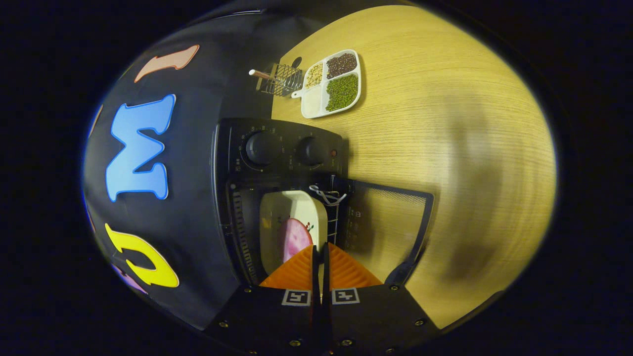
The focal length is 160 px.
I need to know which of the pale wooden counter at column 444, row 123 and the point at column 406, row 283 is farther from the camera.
point at column 406, row 283

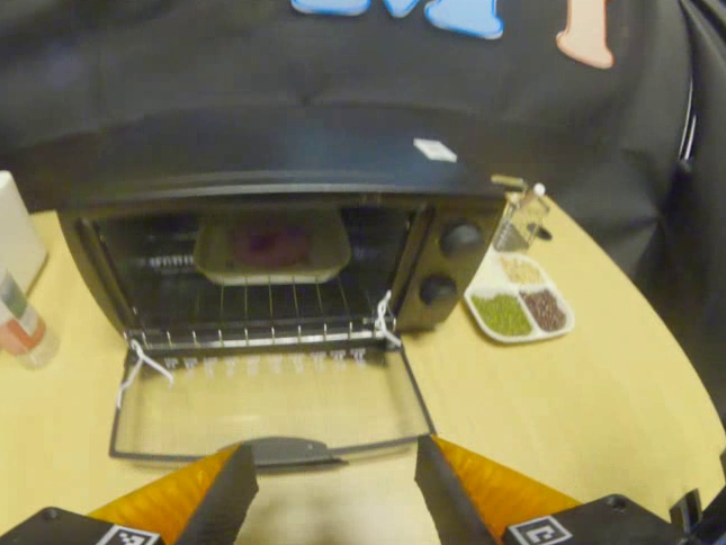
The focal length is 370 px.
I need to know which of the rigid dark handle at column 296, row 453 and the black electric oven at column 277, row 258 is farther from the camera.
black electric oven

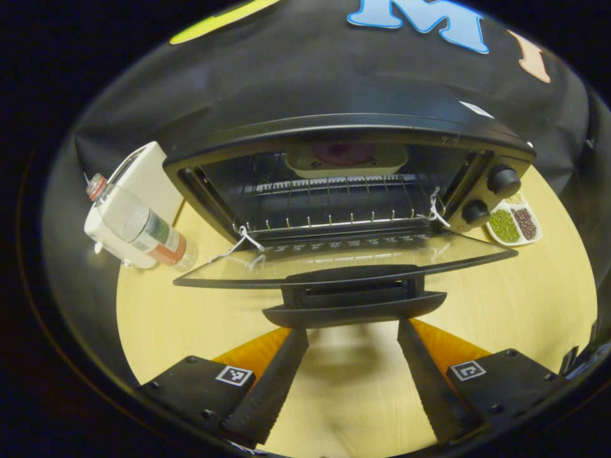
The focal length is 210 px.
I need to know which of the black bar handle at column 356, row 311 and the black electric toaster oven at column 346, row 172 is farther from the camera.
black electric toaster oven

